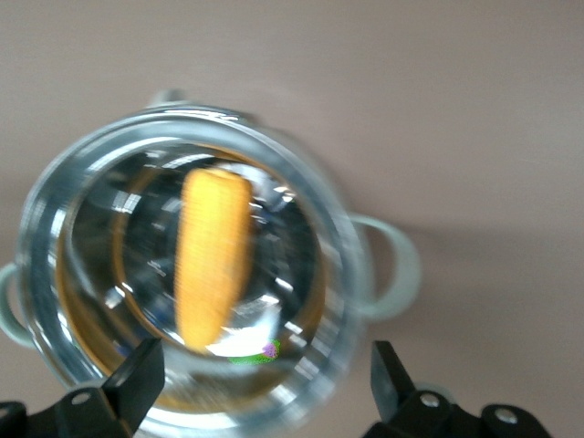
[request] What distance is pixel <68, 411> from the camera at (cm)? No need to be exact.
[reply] 10
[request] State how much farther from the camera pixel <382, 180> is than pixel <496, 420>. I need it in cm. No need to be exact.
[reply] 25
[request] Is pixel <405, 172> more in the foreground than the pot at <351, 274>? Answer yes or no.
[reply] No
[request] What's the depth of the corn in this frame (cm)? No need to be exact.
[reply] 28
